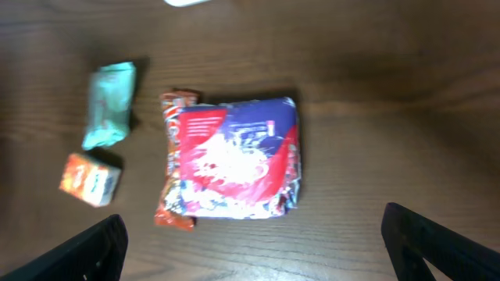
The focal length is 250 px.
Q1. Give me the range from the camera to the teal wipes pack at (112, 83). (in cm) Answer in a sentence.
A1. The estimated depth of the teal wipes pack at (112, 83) from the camera is 33.2 cm.

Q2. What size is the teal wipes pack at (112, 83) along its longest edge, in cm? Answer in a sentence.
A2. A ruler laid along the teal wipes pack at (112, 83) would read about 11.6 cm.

